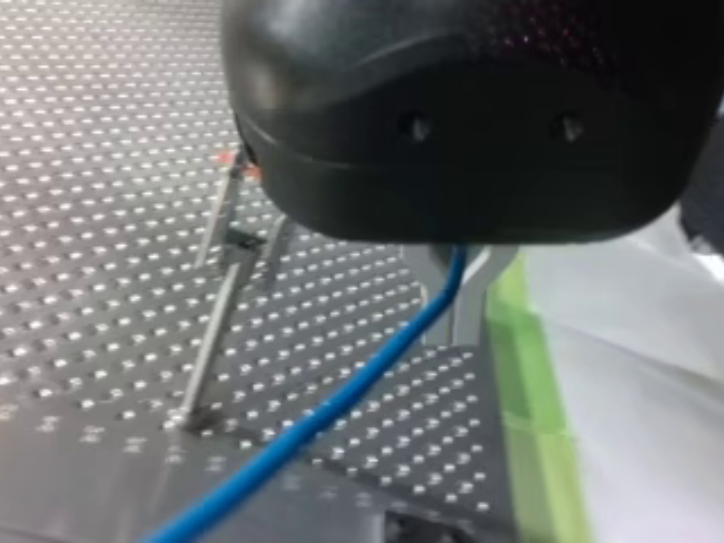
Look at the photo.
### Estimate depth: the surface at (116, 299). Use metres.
approx. 0.41 metres

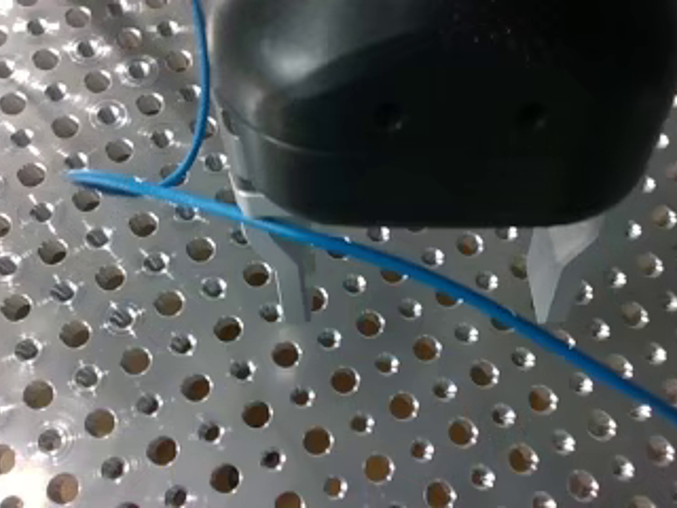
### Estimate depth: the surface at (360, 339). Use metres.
approx. 0.21 metres

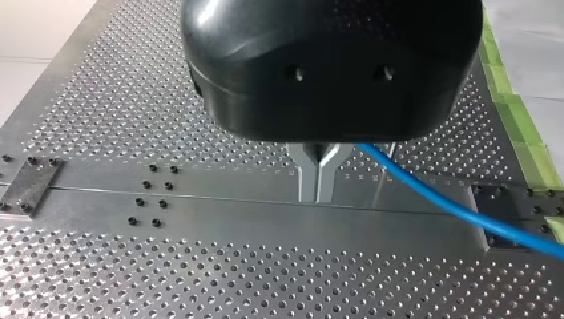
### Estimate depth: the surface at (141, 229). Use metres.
approx. 0.51 metres

